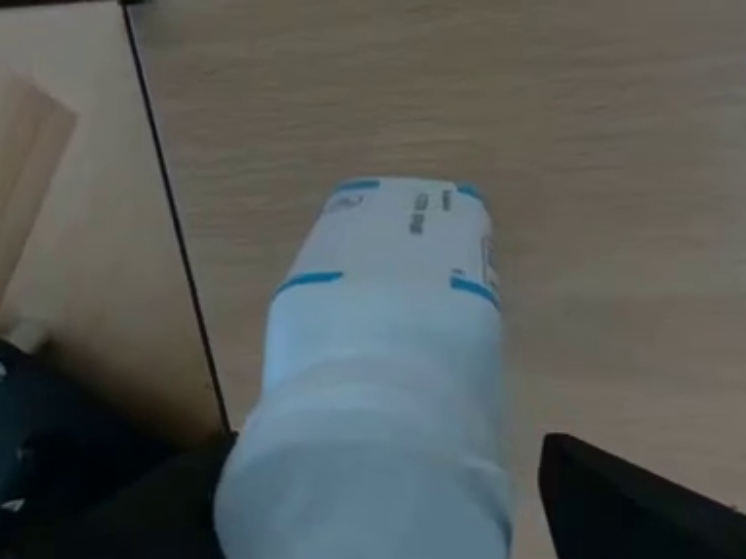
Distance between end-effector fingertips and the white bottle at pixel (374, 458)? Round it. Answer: 3 cm.
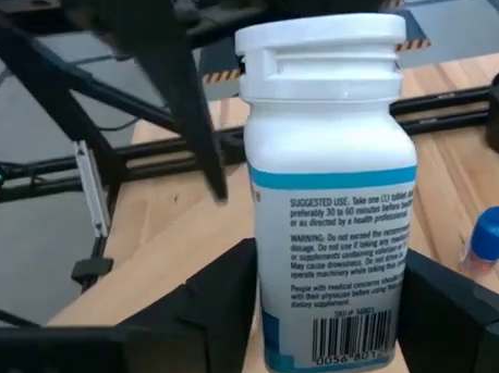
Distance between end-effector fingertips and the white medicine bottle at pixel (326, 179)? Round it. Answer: 4 cm.
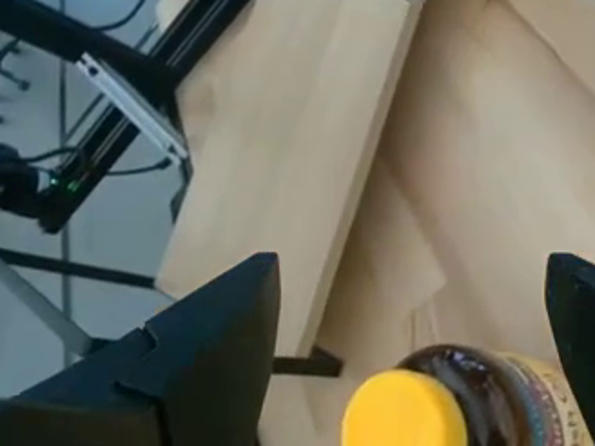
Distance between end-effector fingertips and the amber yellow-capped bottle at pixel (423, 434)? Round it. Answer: 11 cm.
